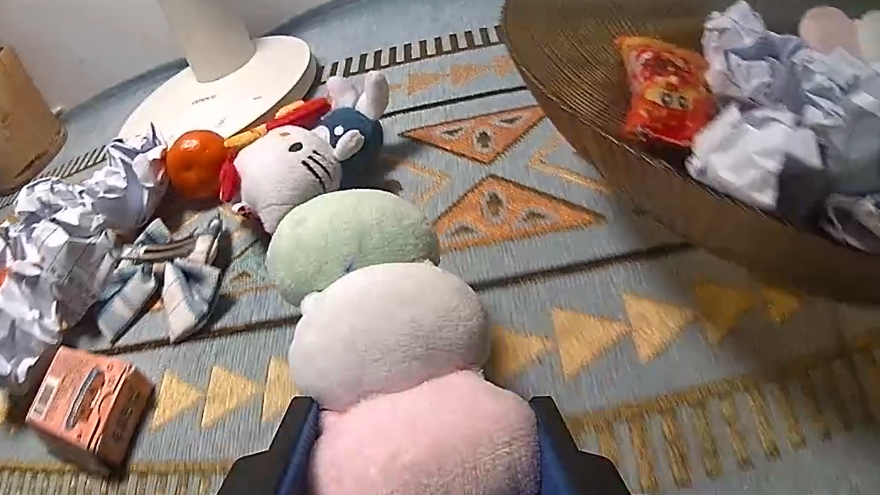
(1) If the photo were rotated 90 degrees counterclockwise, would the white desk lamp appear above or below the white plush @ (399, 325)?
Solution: below
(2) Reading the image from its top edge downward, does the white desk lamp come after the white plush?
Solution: no
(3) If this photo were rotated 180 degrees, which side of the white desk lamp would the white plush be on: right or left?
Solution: left
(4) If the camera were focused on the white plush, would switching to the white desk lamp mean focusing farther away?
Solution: yes
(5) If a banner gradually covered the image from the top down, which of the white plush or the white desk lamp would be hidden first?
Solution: the white desk lamp
